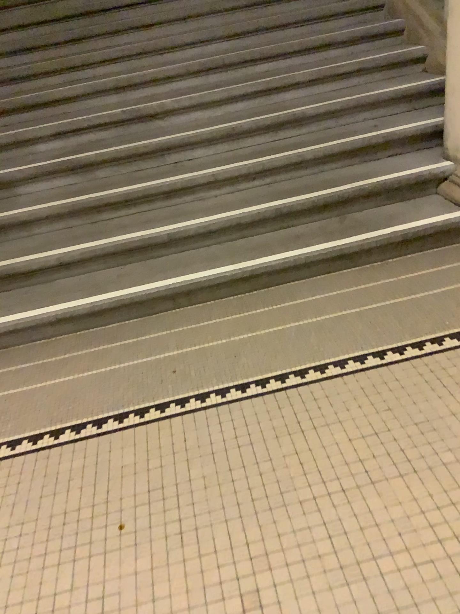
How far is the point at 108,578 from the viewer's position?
4.52ft

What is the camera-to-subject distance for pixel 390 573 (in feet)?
4.14

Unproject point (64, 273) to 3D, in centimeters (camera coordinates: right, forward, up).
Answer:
(-87, 270, 14)

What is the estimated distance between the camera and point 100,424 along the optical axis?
1.91 m

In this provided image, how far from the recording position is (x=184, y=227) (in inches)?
109

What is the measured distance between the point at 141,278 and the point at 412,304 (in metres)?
1.31

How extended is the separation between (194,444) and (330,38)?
10.1 feet

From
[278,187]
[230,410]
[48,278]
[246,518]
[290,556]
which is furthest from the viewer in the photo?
[278,187]

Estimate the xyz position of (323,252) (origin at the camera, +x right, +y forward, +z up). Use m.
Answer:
(0.48, 2.58, 0.25)

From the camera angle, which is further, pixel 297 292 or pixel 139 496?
pixel 297 292

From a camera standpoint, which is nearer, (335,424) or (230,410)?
(335,424)

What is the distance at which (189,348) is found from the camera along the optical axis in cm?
228

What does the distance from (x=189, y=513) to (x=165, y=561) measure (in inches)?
6.1

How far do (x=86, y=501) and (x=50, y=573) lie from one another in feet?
0.76

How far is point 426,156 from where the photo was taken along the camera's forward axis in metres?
2.87

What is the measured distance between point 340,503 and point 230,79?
295 cm

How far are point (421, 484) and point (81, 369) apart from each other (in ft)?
4.81

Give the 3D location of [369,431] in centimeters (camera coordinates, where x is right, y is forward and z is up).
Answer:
(46, 167, -43)

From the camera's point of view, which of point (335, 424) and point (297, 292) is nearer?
point (335, 424)

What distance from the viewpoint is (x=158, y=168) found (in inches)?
121

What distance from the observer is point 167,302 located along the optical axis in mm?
2617

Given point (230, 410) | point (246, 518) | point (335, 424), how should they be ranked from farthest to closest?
point (230, 410) → point (335, 424) → point (246, 518)

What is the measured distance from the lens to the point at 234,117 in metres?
3.25
